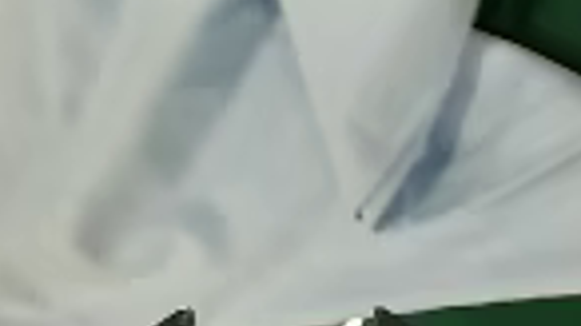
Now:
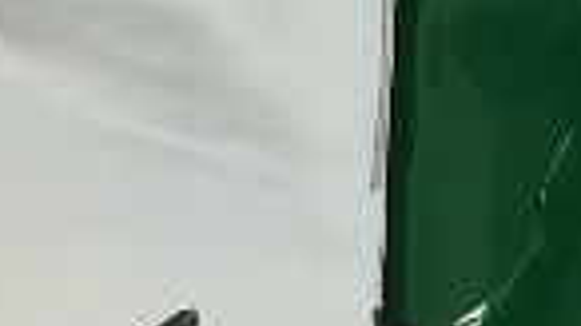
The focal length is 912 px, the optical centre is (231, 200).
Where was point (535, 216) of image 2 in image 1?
out of view
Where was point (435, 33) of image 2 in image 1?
out of view
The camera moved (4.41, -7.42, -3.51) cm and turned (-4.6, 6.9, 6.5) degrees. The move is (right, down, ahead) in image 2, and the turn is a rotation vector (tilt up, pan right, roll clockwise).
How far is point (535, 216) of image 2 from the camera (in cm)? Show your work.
Match in image 1: out of view, so can't triangulate
Depth by eye: about 27.1 cm
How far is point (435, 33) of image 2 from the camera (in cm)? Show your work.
Match in image 1: out of view, so can't triangulate
Depth by eye: about 26.2 cm
